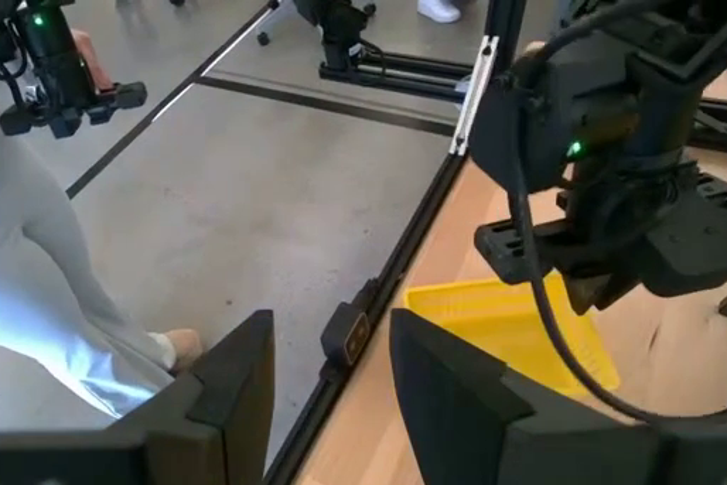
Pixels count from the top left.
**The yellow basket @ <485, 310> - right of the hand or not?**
Yes.

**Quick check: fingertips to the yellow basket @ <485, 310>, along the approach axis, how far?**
312 mm.

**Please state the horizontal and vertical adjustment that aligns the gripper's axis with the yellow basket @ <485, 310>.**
Right 179 mm and down 159 mm.

